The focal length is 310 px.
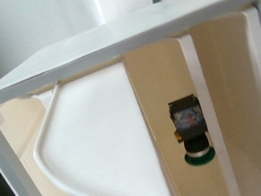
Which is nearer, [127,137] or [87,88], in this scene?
[127,137]

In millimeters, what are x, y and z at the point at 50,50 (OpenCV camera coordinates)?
(-118, -69, 476)

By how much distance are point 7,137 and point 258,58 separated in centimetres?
25.7

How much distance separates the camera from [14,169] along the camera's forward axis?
298mm

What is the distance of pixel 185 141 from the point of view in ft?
1.168

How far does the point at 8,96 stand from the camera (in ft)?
0.911

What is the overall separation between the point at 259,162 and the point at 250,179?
3.5 cm

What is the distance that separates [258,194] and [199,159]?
12.3 cm

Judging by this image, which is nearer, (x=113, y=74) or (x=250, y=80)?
(x=113, y=74)

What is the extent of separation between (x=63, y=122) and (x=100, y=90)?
1.85 inches

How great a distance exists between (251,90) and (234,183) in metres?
0.109

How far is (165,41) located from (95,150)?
0.196m

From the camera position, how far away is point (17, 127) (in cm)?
34.3

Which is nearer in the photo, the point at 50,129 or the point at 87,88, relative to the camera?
the point at 50,129

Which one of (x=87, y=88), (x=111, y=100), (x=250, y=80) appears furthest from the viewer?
(x=250, y=80)

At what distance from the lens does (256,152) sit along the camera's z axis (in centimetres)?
41.8

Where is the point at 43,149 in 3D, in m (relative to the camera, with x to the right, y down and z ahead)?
(-0.051, 0.031, 0.190)

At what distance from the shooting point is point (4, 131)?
30.9cm

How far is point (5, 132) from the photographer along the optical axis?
31.1 centimetres

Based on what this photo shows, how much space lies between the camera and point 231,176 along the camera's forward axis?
0.334 meters

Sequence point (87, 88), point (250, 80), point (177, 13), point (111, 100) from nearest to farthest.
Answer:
point (111, 100) < point (87, 88) < point (177, 13) < point (250, 80)

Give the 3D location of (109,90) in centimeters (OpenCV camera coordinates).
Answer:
(-1.6, -0.6, 24.7)

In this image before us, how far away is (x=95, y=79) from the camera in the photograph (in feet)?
0.900
